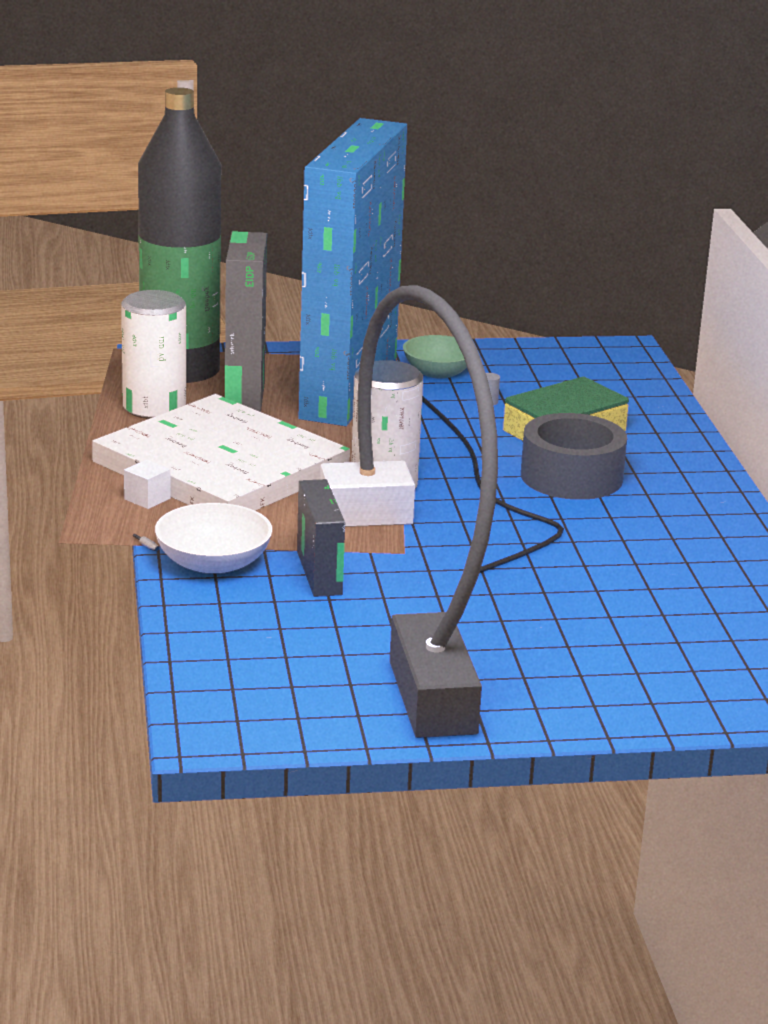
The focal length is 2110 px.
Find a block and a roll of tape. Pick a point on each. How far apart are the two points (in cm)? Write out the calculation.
Block: at (147, 484), depth ≈ 200.4 cm
Roll of tape: at (573, 456), depth ≈ 205.2 cm
Difference in the image plane ≈ 41.0 cm
Depth difference = 205.2 − 200.4 = 4.8 cm
Straight-line distance = √(difference in the image plane² + depth difference²) = √(41.0² + 4.8²) = 41.3 cm
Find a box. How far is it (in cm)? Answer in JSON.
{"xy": [222, 453], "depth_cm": 207.8}
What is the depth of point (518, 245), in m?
4.745
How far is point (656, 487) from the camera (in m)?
2.105
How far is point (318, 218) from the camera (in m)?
2.116
